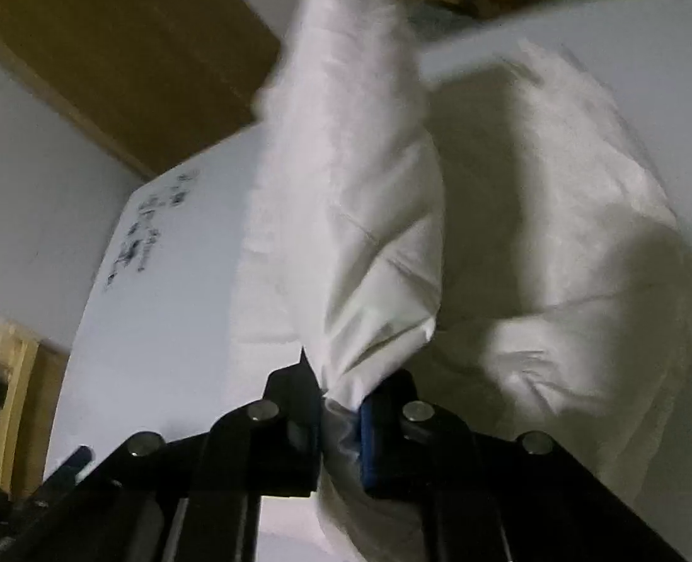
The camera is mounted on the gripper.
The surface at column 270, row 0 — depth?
143.2 centimeters

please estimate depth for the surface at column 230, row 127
128.8 centimeters

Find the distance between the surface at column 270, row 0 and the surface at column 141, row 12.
72.8 centimeters

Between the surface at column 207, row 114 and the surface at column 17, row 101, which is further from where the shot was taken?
the surface at column 207, row 114

